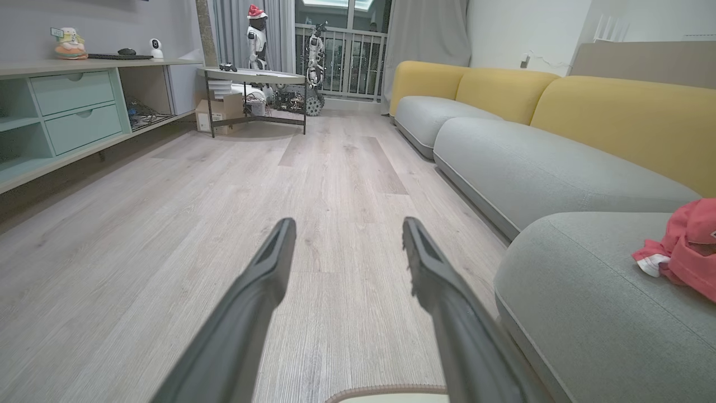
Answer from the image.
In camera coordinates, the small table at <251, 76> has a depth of 6.3 feet.
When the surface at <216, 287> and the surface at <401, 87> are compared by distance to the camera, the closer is the surface at <216, 287>.
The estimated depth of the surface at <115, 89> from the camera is 4.1 feet.
